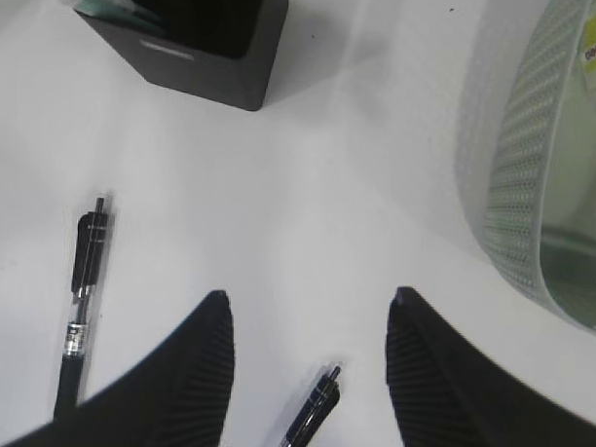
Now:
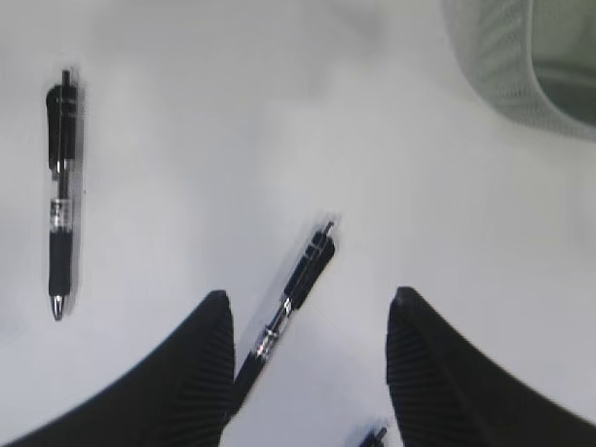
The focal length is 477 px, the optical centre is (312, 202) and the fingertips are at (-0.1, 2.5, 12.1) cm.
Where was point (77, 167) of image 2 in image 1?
[98, 291]
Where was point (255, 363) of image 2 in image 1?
out of view
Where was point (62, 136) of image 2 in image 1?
[88, 262]
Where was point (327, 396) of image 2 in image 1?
out of view
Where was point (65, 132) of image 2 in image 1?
[91, 258]
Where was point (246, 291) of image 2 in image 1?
[247, 433]
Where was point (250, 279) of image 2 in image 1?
[253, 420]
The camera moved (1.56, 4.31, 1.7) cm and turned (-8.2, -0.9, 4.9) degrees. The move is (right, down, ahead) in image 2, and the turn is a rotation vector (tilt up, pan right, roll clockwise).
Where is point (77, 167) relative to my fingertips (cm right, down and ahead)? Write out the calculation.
Same point in image 1: (98, 291)
Lens distortion: small
Corrected for the turn = (98, 291) rotated by (8.2, 0.9, -4.9) degrees = (116, 239)
Disparity in y = 239 − 167 = 72 px
Pixels from centre = 239 − 202 = 37 px
Depth = (focal length × move down − pixels from centre × move ahead) ÷ disparity = (477 × 4.31 − 37 × 1.7) ÷ 72 = (2055.87 − 62.9) ÷ 72 = 1992.97 ÷ 72 = 27.7 cm
Right of the camera = (x − centre x) × depth ÷ focal length = (77 − 312) × 27.7 ÷ 477 = -13.6 cm
Down from the camera = (y − centre y) × depth ÷ focal length = (167 − 202) × 27.7 ÷ 477 = -2.0 cm
From the fingertips = (right, down, depth) − fingertips = (-13.6, -2.0, 27.7) − (-0.1, 2.5, 12.1) = (-13.5, -4.5, 15.6) cm
If I closed now, would that point be between the fingertips? no
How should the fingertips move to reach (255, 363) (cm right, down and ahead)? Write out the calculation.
Same point in image 1: out of view, so can't triangulate
Depth ≈ 28.4 cm
Right of the camera = (x − centre x) × depth ÷ focal length = (255 − 312) × 28.4 ÷ 477 = -3.4 cm
Down from the camera = (y − centre y) × depth ÷ focal length = (363 − 202) × 28.4 ÷ 477 = 9.6 cm
From the fingertips = (right, down, depth) − fingertips = (-3.4, 9.6, 28.4) − (-0.1, 2.5, 12.1) = (-3.3, 7.1, 16.3) cm
If I closed now, would that point be between the fingertips? no
